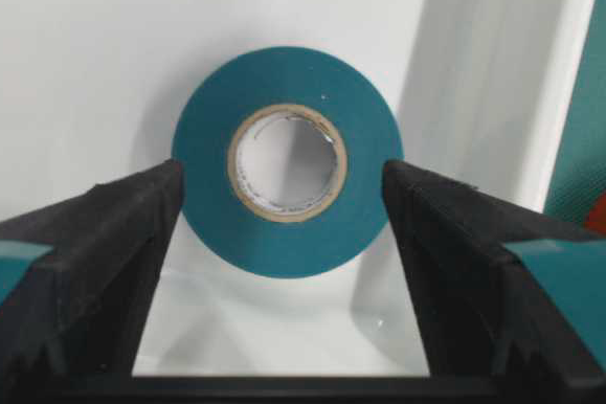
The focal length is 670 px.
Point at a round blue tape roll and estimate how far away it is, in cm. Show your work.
Position in the image: (278, 75)
Edge pixels: (257, 273), (311, 50)
Apparent size = √((311 − 257)² + (273 − 50)²) = 229 px
Physical size ≈ 7.1 cm
Depth = focal length × physical size / apparent size = 670 × 7.1 / 229 = 20.8 cm
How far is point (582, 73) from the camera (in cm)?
22.3
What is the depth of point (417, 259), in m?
0.139
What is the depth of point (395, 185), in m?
0.149
